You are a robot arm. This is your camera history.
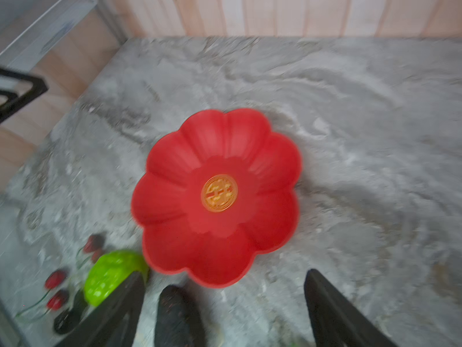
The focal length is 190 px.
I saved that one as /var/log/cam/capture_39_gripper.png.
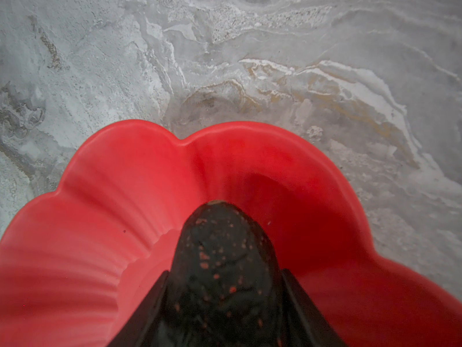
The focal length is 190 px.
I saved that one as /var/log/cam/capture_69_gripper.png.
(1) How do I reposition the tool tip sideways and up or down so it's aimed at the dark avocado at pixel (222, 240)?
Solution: Before approaching the dark avocado at pixel (222, 240), the arm must first move 0.1 cm right and 3.1 cm up.
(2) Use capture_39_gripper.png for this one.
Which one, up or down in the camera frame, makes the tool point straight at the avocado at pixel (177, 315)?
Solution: In image space, the end effector points at the avocado at pixel (177, 315) after moving down.
